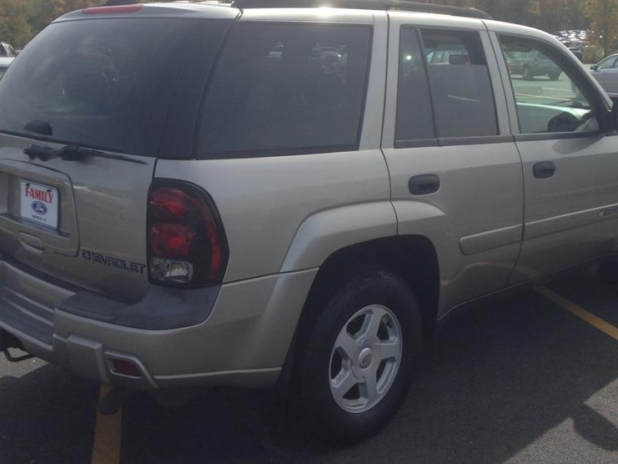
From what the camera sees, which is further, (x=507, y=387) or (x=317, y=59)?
(x=507, y=387)

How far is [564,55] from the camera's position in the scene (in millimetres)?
4793

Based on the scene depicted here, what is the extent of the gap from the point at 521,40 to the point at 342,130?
5.40 feet

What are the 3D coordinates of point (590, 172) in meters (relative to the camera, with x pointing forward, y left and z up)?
(4.68, -1.66, 0.35)

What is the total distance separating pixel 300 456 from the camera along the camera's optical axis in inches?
141

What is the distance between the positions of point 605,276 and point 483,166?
2188 millimetres

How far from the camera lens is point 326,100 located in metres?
3.41

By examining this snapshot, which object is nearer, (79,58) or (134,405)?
(79,58)

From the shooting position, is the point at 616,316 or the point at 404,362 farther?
the point at 616,316

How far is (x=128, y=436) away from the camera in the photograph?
12.4ft

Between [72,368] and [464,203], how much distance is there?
1.96 metres

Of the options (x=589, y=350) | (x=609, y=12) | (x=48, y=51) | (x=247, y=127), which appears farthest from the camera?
(x=609, y=12)

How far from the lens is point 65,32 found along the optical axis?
3.68 meters

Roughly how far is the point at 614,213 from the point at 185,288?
3.10 m

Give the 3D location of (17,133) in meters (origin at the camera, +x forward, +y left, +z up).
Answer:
(3.53, 1.29, 0.44)

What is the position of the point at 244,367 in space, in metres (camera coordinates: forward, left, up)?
(3.13, 0.25, -0.53)

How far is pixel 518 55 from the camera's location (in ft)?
14.7

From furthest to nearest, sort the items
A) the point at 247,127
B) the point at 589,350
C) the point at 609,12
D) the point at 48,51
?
1. the point at 609,12
2. the point at 589,350
3. the point at 48,51
4. the point at 247,127

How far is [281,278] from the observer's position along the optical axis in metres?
3.12

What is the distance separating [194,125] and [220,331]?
0.78 m

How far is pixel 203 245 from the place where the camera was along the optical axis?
2.92m

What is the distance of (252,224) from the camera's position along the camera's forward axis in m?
3.00

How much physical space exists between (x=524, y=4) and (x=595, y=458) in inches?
2510
